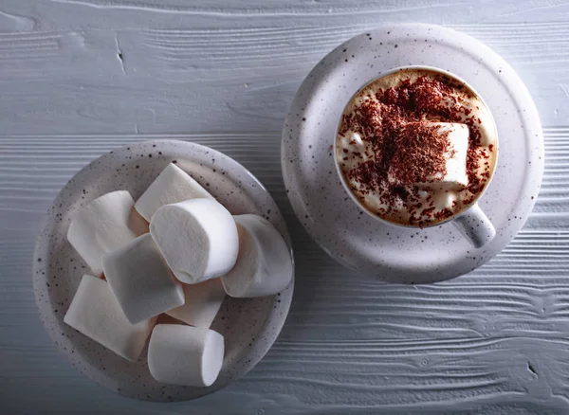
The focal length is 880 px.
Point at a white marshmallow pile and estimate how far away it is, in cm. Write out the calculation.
Location: (170, 274)
Endpoints: (65, 314), (280, 236)
Size in the image = sqrt((280 - 65)^2 + (314 - 236)^2) = 229 px
Real size: about 12.2 cm
Depth = focal length * real size / size in the image = 880 * 12.2 / 229 = 46.9 cm
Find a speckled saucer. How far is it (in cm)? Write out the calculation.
Location: (337, 203)
Endpoints: (299, 218), (524, 87)
Size in the image = sqrt((524 - 299)^2 + (218 - 87)^2) = 260 px
Real size: about 14.7 cm
Depth = focal length * real size / size in the image = 880 * 14.7 / 260 = 49.8 cm
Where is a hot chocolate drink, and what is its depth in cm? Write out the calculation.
Location: (415, 146)
Endpoints: (336, 153), (495, 140)
Size in the image = sqrt((495 - 336)^2 + (153 - 140)^2) = 160 px
Real size: about 8.2 cm
Depth = focal length * real size / size in the image = 880 * 8.2 / 160 = 45.1 cm
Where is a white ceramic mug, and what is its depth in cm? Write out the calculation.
Location: (464, 217)
Endpoints: (376, 77), (483, 245)
Size in the image = sqrt((483 - 376)^2 + (245 - 77)^2) = 199 px
Real size: about 10.1 cm
Depth = focal length * real size / size in the image = 880 * 10.1 / 199 = 44.7 cm
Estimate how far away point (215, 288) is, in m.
0.482
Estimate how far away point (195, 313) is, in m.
0.478
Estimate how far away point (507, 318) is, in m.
0.527
